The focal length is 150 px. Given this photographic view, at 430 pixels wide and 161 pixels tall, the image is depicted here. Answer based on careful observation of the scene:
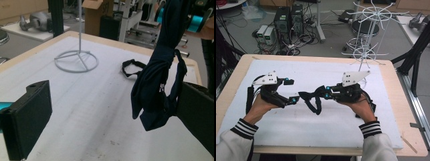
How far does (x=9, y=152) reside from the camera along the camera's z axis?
0.055 m

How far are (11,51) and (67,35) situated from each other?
152.2 centimetres

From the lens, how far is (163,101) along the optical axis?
135 mm

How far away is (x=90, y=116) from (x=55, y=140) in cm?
8.0

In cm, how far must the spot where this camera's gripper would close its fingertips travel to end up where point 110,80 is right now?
28.6

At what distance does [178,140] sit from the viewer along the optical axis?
27.5 centimetres

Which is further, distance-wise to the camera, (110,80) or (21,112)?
(110,80)

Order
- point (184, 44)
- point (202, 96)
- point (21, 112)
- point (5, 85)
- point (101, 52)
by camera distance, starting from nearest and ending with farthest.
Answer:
point (21, 112) → point (202, 96) → point (5, 85) → point (101, 52) → point (184, 44)

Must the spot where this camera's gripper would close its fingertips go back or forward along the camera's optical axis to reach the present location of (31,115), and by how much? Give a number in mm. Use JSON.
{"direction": "back", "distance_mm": 50}

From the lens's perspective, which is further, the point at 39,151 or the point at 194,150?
the point at 194,150

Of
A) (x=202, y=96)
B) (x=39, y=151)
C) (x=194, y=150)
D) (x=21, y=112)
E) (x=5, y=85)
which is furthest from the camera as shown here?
(x=5, y=85)

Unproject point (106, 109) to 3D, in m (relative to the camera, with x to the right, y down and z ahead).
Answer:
(-0.001, 0.062, 0.316)

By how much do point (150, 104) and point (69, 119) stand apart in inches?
7.48

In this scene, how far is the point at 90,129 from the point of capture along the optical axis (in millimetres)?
270

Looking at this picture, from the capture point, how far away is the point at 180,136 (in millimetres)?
283

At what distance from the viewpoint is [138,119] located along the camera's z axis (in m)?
0.304

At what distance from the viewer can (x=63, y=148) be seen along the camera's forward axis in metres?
0.235

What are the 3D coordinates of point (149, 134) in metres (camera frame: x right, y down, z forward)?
(0.079, 0.101, 0.277)

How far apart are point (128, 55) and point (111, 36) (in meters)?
1.681

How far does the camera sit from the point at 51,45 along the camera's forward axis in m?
0.528

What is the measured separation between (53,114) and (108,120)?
0.111 m

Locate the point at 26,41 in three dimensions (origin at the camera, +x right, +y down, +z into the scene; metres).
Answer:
(-1.152, -0.559, 2.001)

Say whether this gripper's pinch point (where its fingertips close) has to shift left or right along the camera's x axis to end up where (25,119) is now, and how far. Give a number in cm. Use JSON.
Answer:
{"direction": "left", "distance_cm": 3.8}

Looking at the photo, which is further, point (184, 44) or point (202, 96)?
point (184, 44)

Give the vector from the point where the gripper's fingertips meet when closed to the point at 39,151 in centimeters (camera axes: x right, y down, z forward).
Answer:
(-11.2, 10.7, 11.2)

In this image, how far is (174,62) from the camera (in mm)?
532

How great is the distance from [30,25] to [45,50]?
2042mm
